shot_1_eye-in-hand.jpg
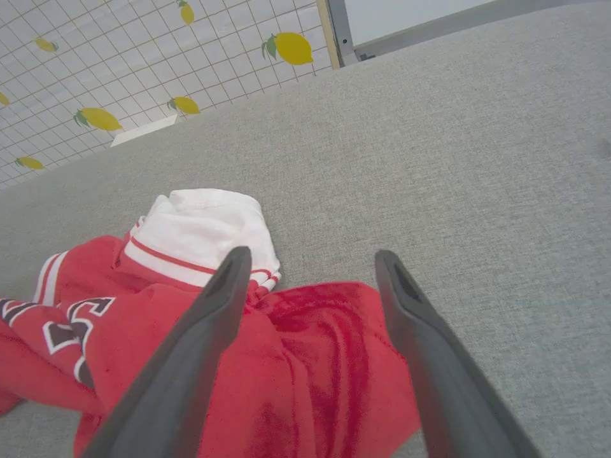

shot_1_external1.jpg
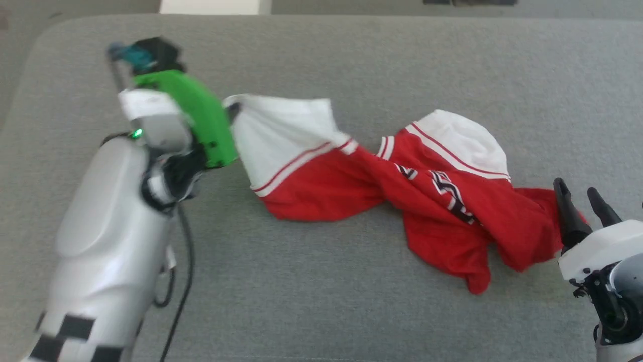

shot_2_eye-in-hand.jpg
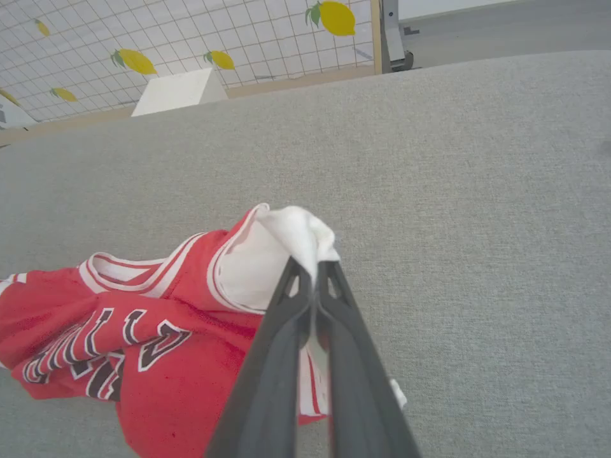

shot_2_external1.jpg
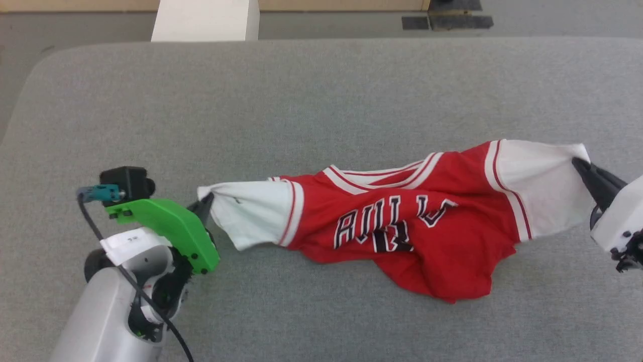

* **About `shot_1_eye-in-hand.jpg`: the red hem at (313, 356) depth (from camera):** 159 millimeters
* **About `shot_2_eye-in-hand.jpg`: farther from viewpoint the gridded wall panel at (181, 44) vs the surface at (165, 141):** The gridded wall panel at (181, 44)
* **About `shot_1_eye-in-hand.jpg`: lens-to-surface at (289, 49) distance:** 774 millimeters
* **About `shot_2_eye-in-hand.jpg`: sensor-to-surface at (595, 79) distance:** 312 millimeters
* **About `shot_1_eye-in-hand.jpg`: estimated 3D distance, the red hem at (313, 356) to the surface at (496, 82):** 260 millimeters
